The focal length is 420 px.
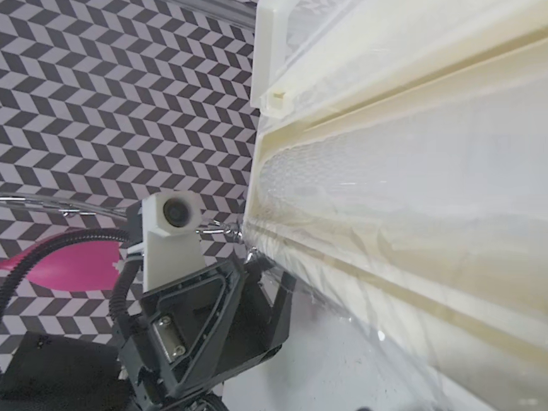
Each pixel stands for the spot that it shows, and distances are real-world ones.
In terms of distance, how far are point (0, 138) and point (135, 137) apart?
16.5 cm

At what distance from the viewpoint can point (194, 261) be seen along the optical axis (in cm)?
36.7

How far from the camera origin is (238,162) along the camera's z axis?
83.0 cm

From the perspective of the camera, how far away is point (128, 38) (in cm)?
77.8

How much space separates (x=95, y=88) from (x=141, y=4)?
152 millimetres

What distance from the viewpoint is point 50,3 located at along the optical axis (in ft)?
2.456

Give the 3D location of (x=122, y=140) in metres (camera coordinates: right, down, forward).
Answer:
(-0.228, -0.100, 0.783)

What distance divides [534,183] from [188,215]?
1.065 ft

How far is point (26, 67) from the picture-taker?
2.434 ft

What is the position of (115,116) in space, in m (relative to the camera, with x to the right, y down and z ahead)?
(-0.238, -0.135, 0.778)

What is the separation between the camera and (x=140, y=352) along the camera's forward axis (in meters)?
0.319

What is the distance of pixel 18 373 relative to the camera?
350 mm

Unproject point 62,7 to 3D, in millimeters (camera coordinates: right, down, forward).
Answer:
(-305, -284, 752)

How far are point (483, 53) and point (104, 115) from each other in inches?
29.99

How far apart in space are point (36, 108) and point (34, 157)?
6.7 centimetres

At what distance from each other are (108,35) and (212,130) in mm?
204

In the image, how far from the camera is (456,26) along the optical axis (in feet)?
0.281

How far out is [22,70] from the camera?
29.17 inches
